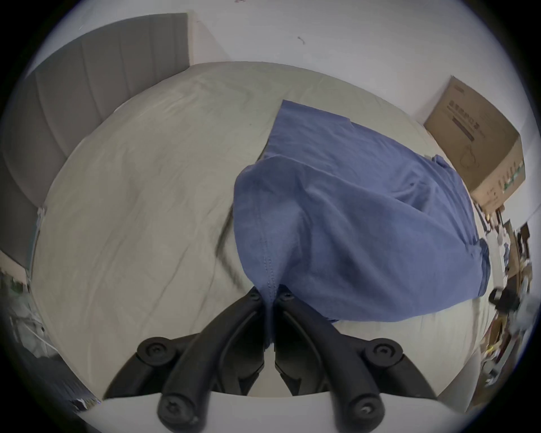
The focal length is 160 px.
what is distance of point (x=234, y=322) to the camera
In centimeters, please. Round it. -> 6 cm
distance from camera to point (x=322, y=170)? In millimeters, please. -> 181 mm
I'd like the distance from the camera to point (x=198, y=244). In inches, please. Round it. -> 5 in
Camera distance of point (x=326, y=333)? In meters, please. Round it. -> 0.05 m
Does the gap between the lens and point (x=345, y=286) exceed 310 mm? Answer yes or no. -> No
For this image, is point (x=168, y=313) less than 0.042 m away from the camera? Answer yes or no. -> No
